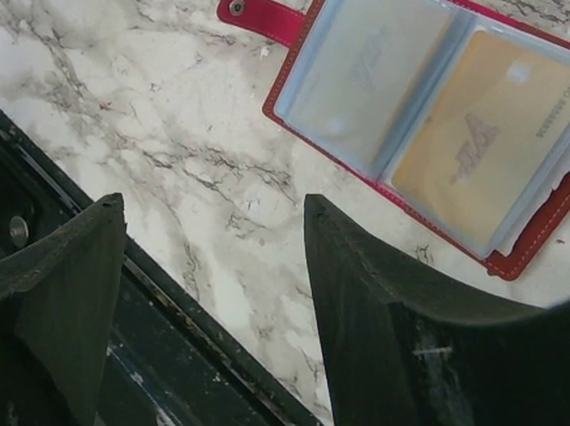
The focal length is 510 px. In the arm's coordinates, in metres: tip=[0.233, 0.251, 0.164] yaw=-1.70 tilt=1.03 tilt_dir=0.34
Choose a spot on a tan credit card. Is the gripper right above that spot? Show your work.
Tan credit card: at (508, 100)
Going straight down, the gripper lands at: (388, 175)
Error right in the picture ≈ 0.057 m
Error up in the picture ≈ 0.035 m
Picture right, in the arm's axes = (cos(yaw), sin(yaw)) = (cos(-1.70), sin(-1.70)) = (-0.129, -0.992)
Picture up, in the arm's axes = (-sin(yaw), cos(yaw)) = (0.992, -0.129)
Move = error right · picture right + error up · picture up = 0.057 · (-0.129, -0.992) + 0.035 · (0.992, -0.129) = (0.027, -0.061) m
Goal = tip + move = (0.233, 0.251) + (0.027, -0.061) = (0.260, 0.190) m
Length of the move = √(0.027² + (-0.061)²) = 0.067 m
Lined up (within 0.02 m)? 0.067 ≥ 0.02, so no
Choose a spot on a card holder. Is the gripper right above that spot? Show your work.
Card holder: at (479, 120)
Going straight down, the gripper lands at: (388, 175)
Error right in the picture ≈ 0.045 m
Error up in the picture ≈ 0.027 m
Picture right, in the arm's axes = (cos(yaw), sin(yaw)) = (cos(-1.70), sin(-1.70)) = (-0.129, -0.992)
Picture up, in the arm's axes = (-sin(yaw), cos(yaw)) = (0.992, -0.129)
Move = error right · picture right + error up · picture up = 0.045 · (-0.129, -0.992) + 0.027 · (0.992, -0.129) = (0.021, -0.048) m
Goal = tip + move = (0.233, 0.251) + (0.021, -0.048) = (0.254, 0.203) m
Length of the move = √(0.021² + (-0.048)²) = 0.052 m
Lined up (within 0.02 m)? 0.052 ≥ 0.02, so no
